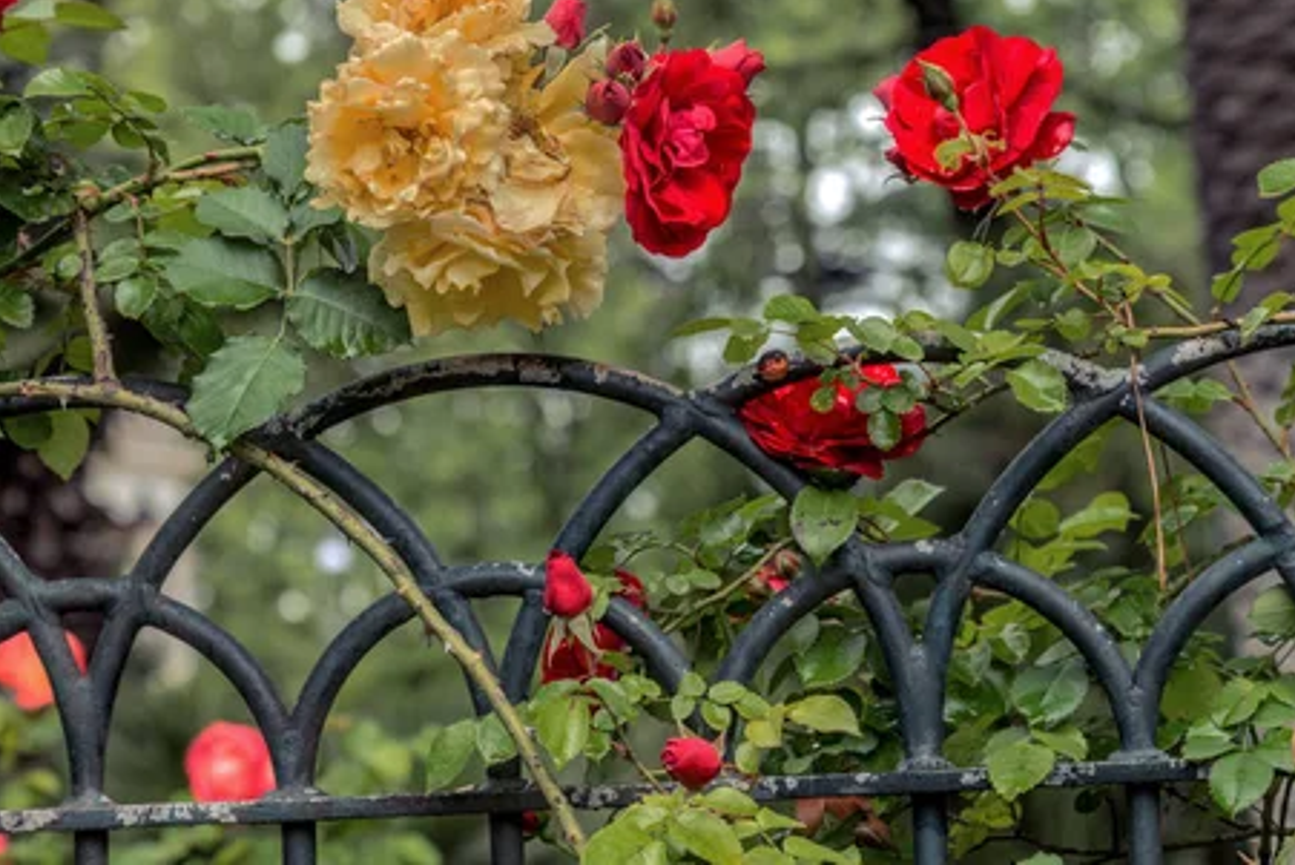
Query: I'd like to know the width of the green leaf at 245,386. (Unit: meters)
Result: 0.034 m
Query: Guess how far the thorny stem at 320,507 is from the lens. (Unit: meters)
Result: 1.232 m
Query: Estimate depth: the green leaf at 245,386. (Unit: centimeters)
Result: 119.3 cm
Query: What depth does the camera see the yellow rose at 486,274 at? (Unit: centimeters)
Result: 119.8 cm
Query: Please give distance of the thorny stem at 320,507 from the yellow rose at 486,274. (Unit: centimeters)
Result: 12.2 cm
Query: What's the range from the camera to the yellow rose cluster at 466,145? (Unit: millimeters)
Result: 1187 mm
